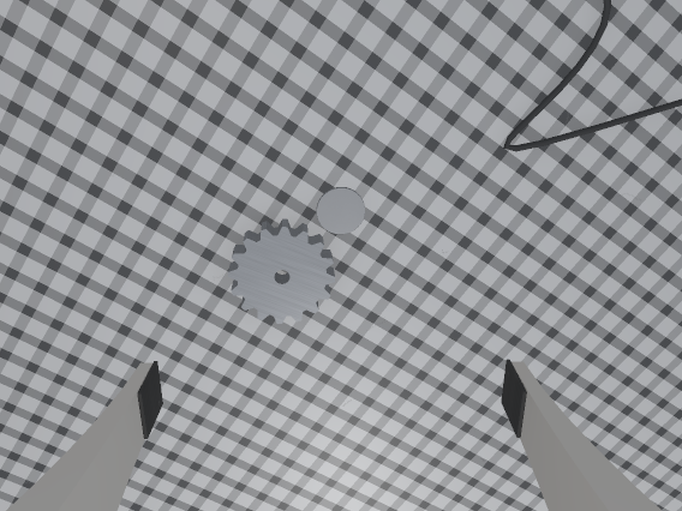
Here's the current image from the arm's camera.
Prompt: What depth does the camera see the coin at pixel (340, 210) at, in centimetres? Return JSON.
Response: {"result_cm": 29.2}

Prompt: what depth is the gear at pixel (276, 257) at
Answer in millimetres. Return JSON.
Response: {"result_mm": 289}

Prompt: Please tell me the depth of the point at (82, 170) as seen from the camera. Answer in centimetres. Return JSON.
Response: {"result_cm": 27.7}

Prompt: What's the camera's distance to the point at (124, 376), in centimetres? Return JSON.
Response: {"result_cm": 32.0}

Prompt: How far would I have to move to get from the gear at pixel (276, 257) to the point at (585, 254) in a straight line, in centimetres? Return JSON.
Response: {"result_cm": 16.1}

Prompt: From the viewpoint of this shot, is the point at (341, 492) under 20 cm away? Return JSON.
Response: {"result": false}

